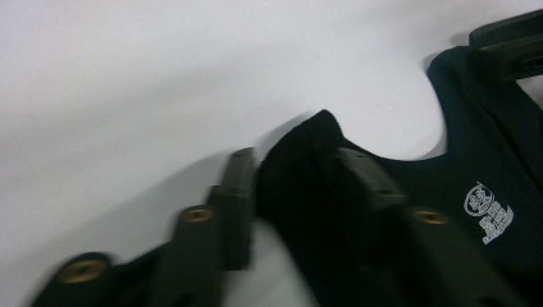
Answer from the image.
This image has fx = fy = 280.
nearer the camera? the surface at (17, 37) or the small white logo seen at (487, 214)
surface at (17, 37)

Estimate the camera's range to the surface at (53, 115). Report lengths in centimeters. No need to be exact.
10

If I'm looking through this camera, how far away is the surface at (3, 227), in centimeters? No need to be exact.
9

